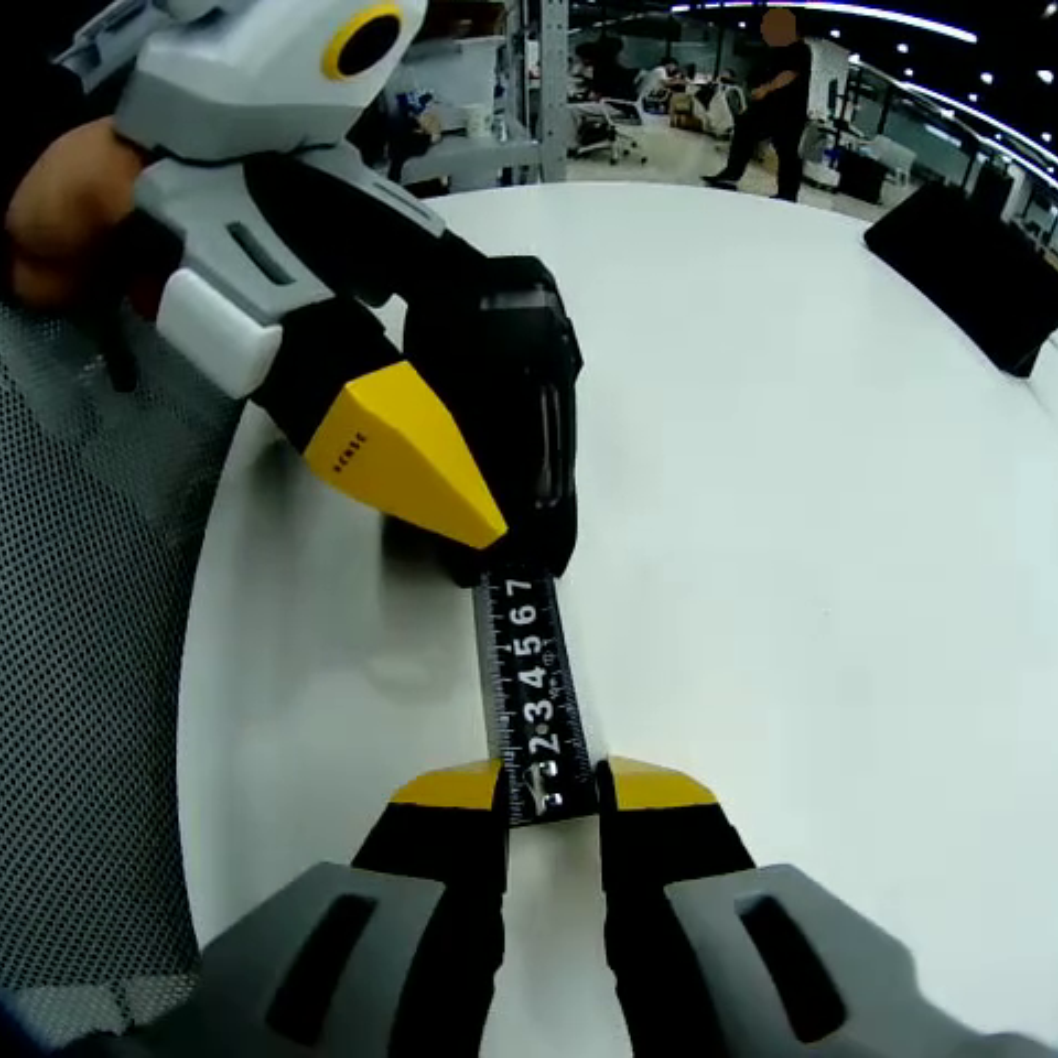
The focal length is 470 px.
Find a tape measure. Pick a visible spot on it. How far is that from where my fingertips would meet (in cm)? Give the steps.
Where the fingertips would meet: pixel (552, 756), depth ≈ 12.5 cm
Tape measure: pixel (530, 693), depth ≈ 11.9 cm
Ahead = object depth − fingertip depth = 11.9 − 12.5 = -0.6 cm
Right of the fingertips ≈ -0.6 cm
Down from the fingertips ≈ -2.2 cm
Straight-line distance = √(ahead² + right² + down²) = √((-0.6)² + (-0.6)² + (-2.2)²) = 2.4 cm
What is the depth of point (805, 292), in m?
0.265
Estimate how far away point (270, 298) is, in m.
0.079
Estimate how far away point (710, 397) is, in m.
0.201
